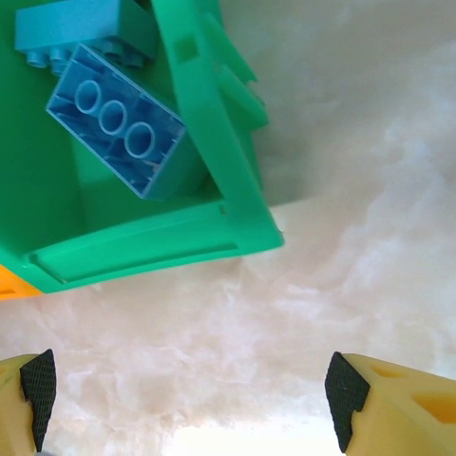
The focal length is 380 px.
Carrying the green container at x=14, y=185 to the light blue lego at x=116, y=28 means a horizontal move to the right in the frame.
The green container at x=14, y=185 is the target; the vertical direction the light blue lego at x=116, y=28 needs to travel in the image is down.
